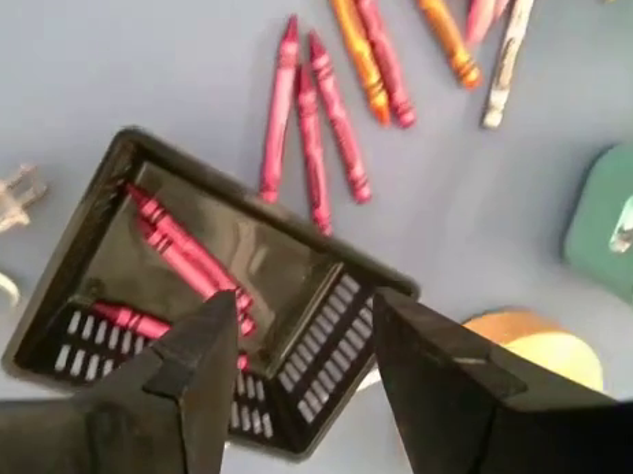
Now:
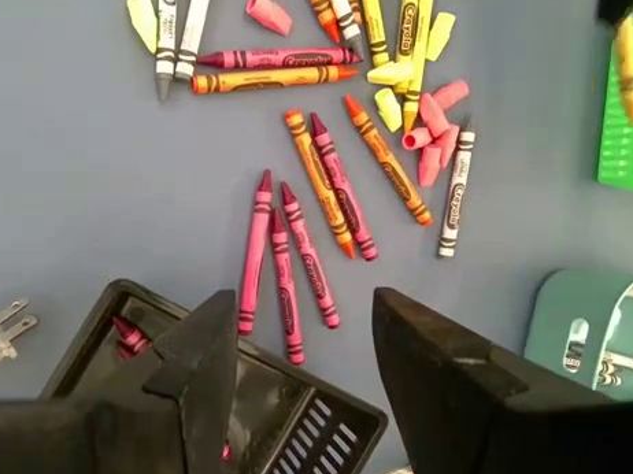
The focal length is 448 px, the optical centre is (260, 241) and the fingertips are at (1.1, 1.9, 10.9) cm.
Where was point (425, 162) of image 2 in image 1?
[476, 9]
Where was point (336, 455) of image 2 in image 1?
[362, 328]
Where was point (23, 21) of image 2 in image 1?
out of view
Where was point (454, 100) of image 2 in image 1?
out of view
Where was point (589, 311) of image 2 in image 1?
out of view
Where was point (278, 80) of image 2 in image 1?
out of view
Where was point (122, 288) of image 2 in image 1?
[133, 136]
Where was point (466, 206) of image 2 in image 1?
[520, 66]
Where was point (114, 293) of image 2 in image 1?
[124, 141]
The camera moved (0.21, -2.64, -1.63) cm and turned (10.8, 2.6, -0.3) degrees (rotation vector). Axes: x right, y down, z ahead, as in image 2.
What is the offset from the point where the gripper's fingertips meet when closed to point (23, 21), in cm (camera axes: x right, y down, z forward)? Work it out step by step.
Same point in image 1: out of view, so can't triangulate
Depth ≈ 20.2 cm
Right of the camera ≈ -10.8 cm
Down from the camera ≈ -10.1 cm
Offset = (right, down, depth) - fingertips = (-10.8, -10.1, 20.2) - (1.1, 1.9, 10.9) = (-11.9, -12.0, 9.3) cm
Between the fingers? no
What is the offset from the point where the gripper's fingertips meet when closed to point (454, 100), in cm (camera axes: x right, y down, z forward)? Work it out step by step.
Same point in image 1: out of view, so can't triangulate
Depth ≈ 26.2 cm
Right of the camera = (x - centre x) · depth / focal length = (454 - 260) · 26.2 / 448 = 11.3 cm
Down from the camera = (y - centre y) · depth / focal length = (100 - 241) · 26.2 / 448 = -8.2 cm
Offset = (right, down, depth) - fingertips = (11.3, -8.2, 26.2) - (1.1, 1.9, 10.9) = (10.2, -10.1, 15.3) cm
Between the fingers? no
